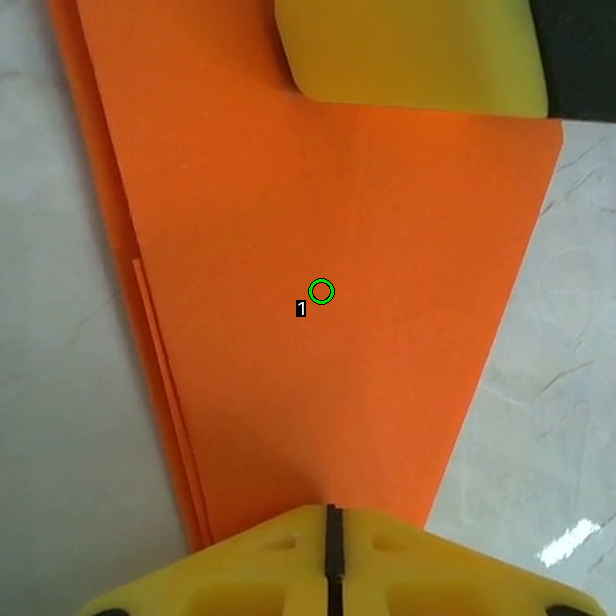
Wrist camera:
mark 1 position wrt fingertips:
Left: 0 centimeters, up: 3 centimeters, forward: 2 centimeters.
